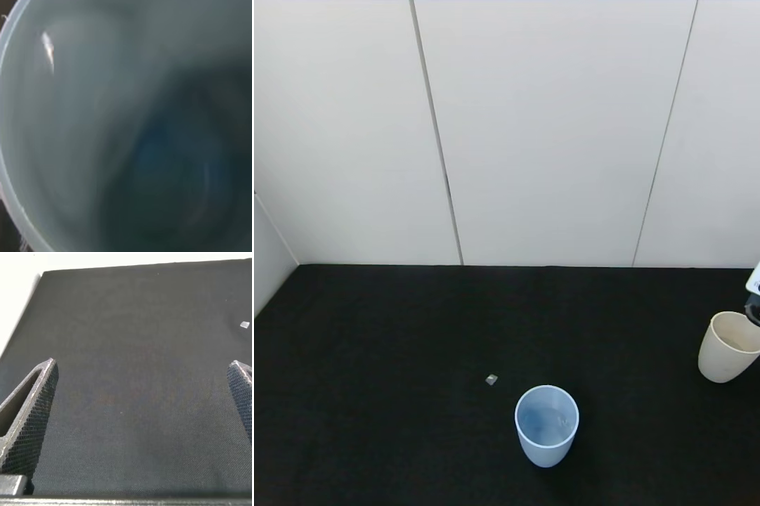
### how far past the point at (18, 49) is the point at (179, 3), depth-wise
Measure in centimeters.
2.1 cm

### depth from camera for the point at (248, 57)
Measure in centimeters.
10.2 cm

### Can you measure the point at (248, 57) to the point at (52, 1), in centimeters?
5.2 cm

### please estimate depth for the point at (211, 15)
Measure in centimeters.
9.6 cm

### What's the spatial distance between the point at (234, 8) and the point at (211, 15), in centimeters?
0.6 cm

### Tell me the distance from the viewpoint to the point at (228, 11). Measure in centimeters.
9.4 cm

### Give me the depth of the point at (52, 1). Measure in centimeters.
7.7 cm

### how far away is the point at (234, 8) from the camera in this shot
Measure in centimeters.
9.2 cm

